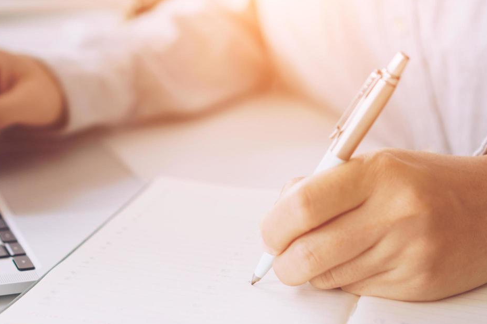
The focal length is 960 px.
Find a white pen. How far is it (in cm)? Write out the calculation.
Location: (353, 128)
Edges: (251, 282), (401, 52)
Size in pixels = √((401 − 251)² + (282 − 52)²) = 275 px
True size ≈ 12.6 cm
Distance = focal length × true size ÷ size in pixels = 960 × 12.6 ÷ 275 = 44.0 cm
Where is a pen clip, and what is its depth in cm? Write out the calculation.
Location: (355, 103)
Edges: (330, 139), (379, 69)
Size in pixels = √((379 − 330)² + (139 − 69)²) = 85 px
True size ≈ 4.0 cm
Distance = focal length × true size ÷ size in pixels = 960 × 4.0 ÷ 85 = 45.2 cm
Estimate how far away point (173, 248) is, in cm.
51.5
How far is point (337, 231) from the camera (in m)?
0.449
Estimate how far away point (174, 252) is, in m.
0.509
